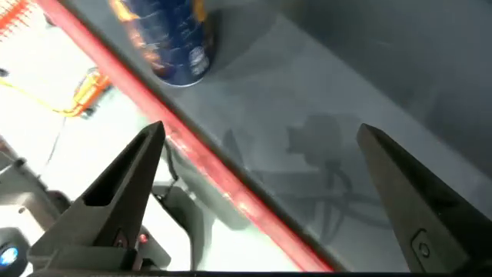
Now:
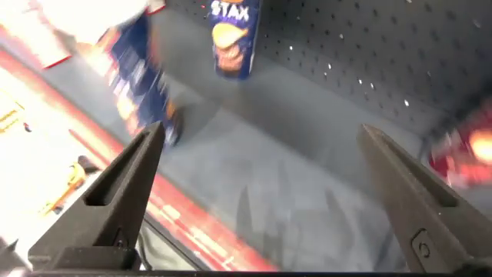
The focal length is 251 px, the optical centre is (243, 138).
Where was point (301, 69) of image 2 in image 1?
out of view
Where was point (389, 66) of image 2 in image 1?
out of view
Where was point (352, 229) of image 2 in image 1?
hidden
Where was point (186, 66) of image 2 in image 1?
out of view
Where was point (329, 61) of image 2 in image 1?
out of view
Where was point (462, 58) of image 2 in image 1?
out of view
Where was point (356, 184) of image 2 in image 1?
[454, 150]
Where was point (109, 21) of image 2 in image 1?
out of view
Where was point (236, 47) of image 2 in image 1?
out of view
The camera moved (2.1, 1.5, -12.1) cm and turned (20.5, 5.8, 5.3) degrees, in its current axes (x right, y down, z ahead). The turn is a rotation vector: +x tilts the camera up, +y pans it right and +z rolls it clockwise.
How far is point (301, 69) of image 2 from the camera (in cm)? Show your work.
In image 1: out of view, so can't triangulate
Depth by eye ≈ 45.5 cm
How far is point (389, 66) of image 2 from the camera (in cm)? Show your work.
In image 1: out of view, so can't triangulate
Depth by eye ≈ 36.2 cm
